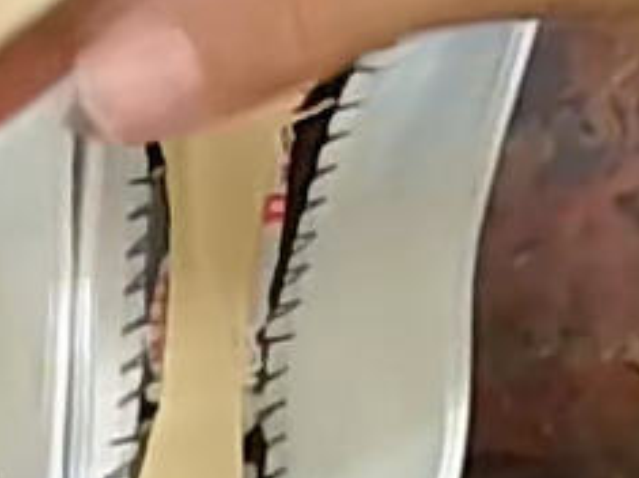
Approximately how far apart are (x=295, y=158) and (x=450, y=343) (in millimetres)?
55

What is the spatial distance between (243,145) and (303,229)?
22 mm

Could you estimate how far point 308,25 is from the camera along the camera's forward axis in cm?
20.5

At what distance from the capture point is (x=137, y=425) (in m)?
0.34

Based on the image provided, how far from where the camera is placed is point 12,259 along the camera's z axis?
336 millimetres

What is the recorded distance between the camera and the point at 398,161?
1.129 feet

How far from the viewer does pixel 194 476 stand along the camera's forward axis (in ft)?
1.13

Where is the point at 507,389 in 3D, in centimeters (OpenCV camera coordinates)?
(4.1, 3.3, 36.6)

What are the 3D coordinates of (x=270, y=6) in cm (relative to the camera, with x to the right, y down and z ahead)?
(-0.6, -2.8, 20.4)

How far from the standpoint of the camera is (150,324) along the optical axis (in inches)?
13.60

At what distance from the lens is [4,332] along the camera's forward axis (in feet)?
1.10

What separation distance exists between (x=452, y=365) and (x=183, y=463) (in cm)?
6.1

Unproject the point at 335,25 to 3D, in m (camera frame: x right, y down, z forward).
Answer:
(0.002, -0.026, 0.206)

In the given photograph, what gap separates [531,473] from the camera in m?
0.37

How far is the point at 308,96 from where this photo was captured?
0.35 meters

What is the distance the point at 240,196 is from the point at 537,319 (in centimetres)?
7.1

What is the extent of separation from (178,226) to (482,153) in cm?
6.4

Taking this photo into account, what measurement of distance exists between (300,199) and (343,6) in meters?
0.15
